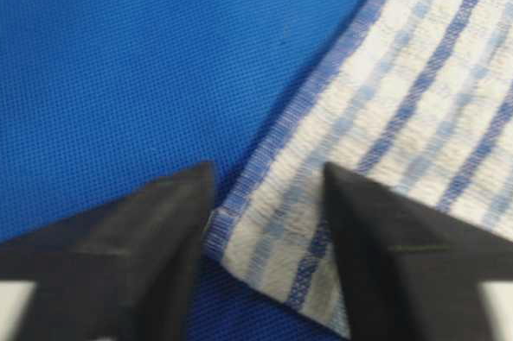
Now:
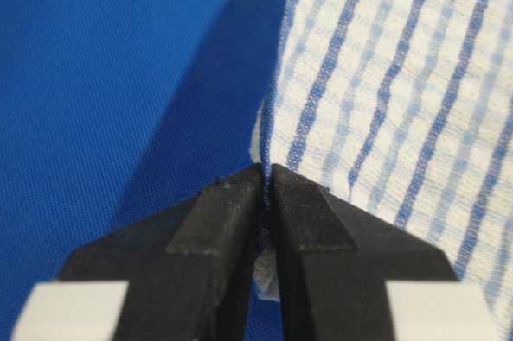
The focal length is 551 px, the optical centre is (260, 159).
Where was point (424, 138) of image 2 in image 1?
out of view
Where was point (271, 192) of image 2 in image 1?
on the gripper
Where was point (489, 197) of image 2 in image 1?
out of view
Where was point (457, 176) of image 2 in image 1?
out of view
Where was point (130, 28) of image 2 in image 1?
out of view
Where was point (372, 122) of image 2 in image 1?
[512, 87]
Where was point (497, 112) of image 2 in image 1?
out of view
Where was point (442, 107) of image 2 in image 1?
out of view
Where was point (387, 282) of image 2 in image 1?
on the gripper
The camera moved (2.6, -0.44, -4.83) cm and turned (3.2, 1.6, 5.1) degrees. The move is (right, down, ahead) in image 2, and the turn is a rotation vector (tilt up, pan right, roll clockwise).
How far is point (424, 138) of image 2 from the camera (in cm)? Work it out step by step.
In image 1: out of view, so can't triangulate
Depth by eye ≈ 22.0 cm
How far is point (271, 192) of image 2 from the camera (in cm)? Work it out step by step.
In image 1: it moves with the camera, so can't triangulate
Depth by eye ≈ 14.7 cm
